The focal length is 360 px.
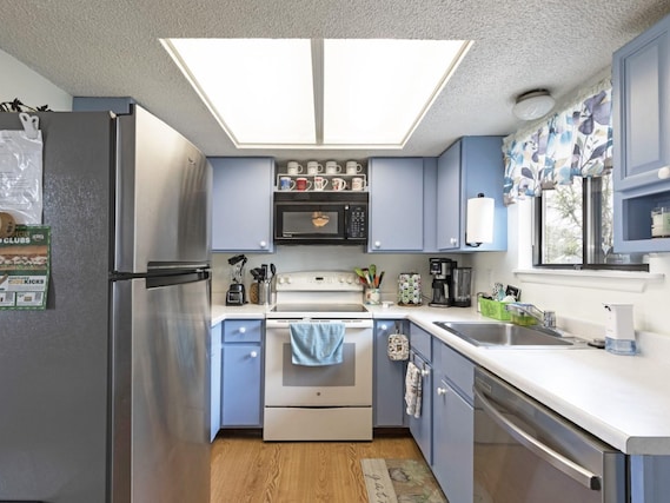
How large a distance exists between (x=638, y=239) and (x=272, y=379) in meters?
2.07

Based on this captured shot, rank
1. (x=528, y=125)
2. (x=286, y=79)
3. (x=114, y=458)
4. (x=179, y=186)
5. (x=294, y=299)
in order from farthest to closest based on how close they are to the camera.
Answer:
(x=294, y=299) → (x=528, y=125) → (x=286, y=79) → (x=179, y=186) → (x=114, y=458)

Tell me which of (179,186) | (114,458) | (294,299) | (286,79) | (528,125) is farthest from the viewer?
(294,299)

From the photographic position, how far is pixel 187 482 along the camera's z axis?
46.6 inches

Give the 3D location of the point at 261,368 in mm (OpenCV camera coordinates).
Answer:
(-508, 805, 2452)

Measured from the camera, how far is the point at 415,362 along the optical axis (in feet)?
7.54

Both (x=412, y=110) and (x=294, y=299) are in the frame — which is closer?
(x=412, y=110)

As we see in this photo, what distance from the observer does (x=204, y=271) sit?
137 cm

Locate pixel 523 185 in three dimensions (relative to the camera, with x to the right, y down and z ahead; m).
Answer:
(1.08, -0.38, 2.11)

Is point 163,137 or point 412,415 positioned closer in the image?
point 163,137

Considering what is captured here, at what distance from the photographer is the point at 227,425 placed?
2.43 metres

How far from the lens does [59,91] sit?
1.64 meters

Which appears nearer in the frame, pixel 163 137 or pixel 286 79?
pixel 163 137

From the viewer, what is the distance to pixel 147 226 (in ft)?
3.06

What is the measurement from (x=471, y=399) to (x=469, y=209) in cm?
122

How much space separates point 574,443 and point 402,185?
2145 mm

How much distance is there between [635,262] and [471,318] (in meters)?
0.85

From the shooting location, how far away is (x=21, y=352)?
0.86 m

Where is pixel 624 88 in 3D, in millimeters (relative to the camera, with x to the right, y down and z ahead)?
(975, -549, 1255)

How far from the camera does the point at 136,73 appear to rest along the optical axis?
1526mm

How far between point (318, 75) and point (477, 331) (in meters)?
1.57

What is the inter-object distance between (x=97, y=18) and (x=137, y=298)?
0.99 meters

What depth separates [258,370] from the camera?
244 cm
